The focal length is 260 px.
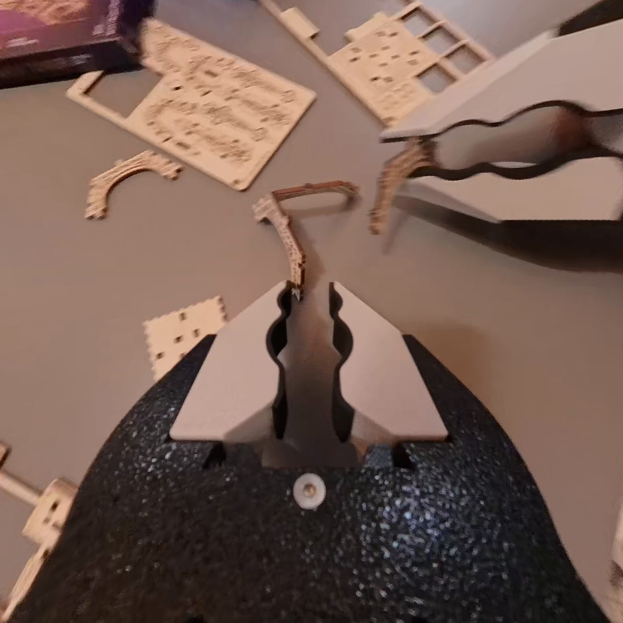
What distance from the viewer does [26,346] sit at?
0.16 meters

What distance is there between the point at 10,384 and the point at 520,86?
0.956 ft

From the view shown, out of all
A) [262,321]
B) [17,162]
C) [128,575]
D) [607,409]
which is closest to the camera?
[128,575]

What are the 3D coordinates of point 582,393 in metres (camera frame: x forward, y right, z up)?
(0.139, 0.144, -0.044)

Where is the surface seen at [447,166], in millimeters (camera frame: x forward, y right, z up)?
(171, 89, 95)

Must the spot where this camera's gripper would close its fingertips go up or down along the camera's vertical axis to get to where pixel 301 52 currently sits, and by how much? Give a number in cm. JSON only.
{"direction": "up", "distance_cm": 18.2}

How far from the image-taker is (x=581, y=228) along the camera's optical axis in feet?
0.39

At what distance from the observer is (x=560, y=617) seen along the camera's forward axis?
3.7 centimetres

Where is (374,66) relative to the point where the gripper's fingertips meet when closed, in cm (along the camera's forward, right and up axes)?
(3.6, 4.5, 16.2)

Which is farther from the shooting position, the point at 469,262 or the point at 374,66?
the point at 374,66

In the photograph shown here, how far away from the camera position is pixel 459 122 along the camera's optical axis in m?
0.11

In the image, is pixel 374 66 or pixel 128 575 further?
pixel 374 66

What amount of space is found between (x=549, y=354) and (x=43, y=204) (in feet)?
1.09

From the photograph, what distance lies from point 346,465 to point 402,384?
0.09 meters

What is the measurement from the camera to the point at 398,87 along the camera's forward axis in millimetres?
184

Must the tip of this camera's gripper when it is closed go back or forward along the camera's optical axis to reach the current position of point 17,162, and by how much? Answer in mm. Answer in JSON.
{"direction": "forward", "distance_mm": 35}

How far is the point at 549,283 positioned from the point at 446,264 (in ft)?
0.19

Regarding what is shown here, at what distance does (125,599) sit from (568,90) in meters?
0.18

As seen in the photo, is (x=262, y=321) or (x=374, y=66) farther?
(x=374, y=66)

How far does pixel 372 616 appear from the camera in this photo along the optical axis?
0.121 feet

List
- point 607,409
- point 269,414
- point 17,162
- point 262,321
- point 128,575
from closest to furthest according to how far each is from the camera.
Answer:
point 128,575
point 269,414
point 262,321
point 607,409
point 17,162

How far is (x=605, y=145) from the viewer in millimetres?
117

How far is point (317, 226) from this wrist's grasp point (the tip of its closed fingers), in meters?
0.04

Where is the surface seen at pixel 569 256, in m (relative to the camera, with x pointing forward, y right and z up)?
(0.155, 0.153, 0.033)

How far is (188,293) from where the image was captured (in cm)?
16.2

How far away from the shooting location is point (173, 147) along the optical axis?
182 millimetres

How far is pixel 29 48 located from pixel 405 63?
0.27 metres
